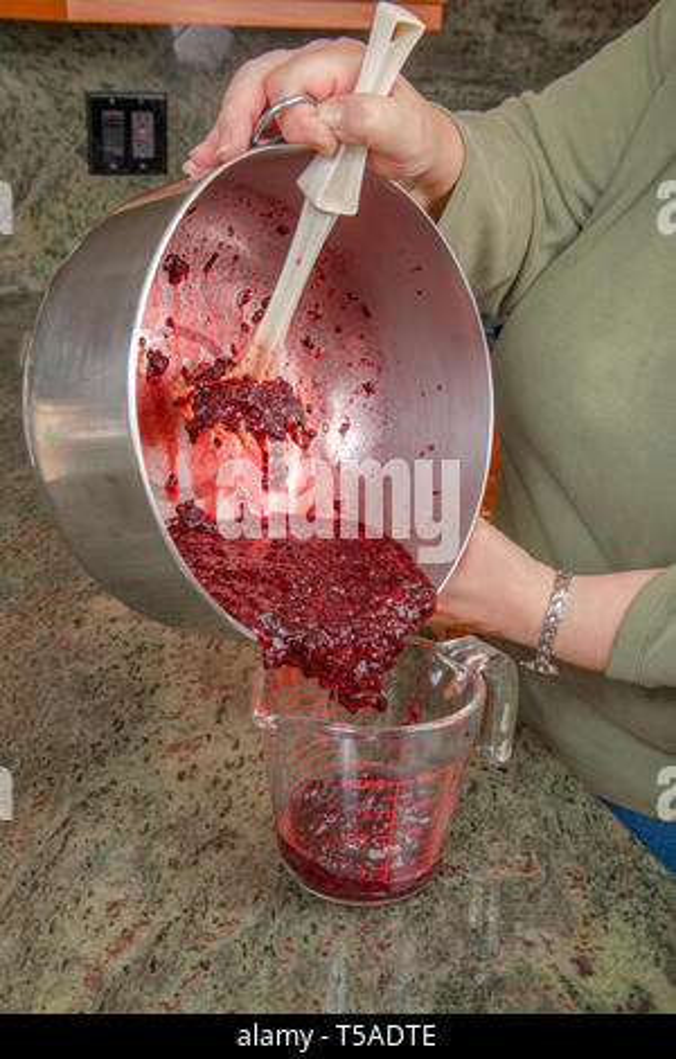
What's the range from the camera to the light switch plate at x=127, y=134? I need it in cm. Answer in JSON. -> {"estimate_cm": 166.0}
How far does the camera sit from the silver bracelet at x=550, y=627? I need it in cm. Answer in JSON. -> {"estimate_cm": 96.8}
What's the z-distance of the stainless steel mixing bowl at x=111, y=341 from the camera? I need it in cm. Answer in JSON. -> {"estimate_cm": 74.7}
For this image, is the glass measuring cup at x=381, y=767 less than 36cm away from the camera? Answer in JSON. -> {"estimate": false}
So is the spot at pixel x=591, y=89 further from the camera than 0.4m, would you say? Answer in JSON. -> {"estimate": true}
